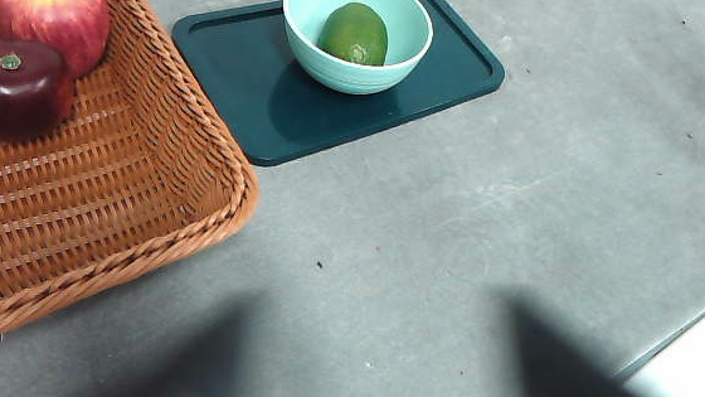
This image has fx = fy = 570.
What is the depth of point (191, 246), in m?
0.300
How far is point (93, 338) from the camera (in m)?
0.320
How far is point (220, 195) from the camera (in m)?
0.337
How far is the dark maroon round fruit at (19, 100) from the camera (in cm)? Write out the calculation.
True size ≈ 5.7 cm
Edges: (19, 40), (19, 136)
Size in the image = 136 - 40 = 96 px
Distance = focal length · true size / size in the image = 570 · 5.7 / 96 = 33.8 cm
